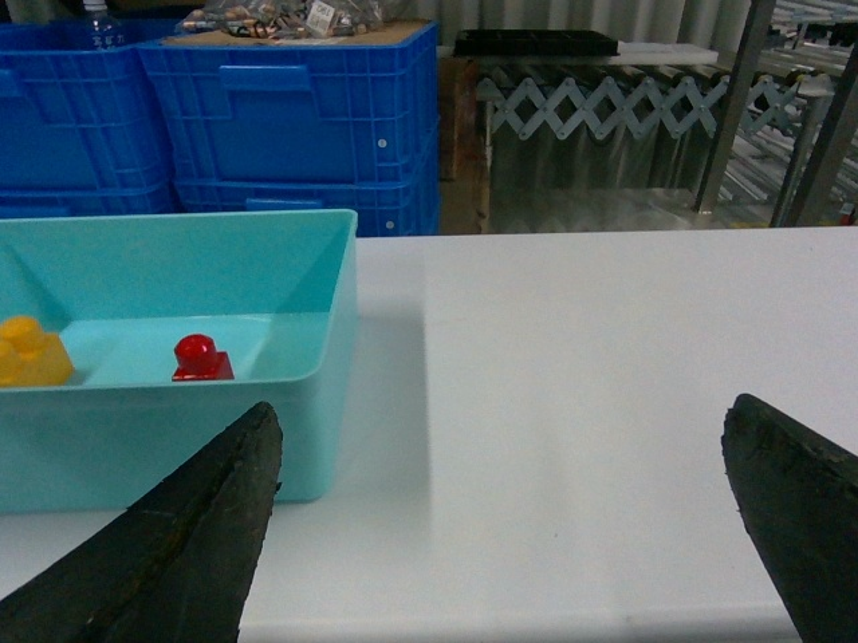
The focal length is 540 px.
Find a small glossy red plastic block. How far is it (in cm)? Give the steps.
Pixel: (204, 362)
Endpoints: (178, 358), (227, 356)
Size in pixels = sqrt((227 - 178)^2 + (358 - 356)^2) = 49 px
Real size ≈ 3.3 cm
Depth = focal length * real size / size in pixels = 540 * 3.3 / 49 = 36.4 cm
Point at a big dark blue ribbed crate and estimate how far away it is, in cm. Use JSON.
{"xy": [292, 113], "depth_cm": 63.5}
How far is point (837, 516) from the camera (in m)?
0.072
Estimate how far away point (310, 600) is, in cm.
28.0
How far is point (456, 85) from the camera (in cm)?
101.4
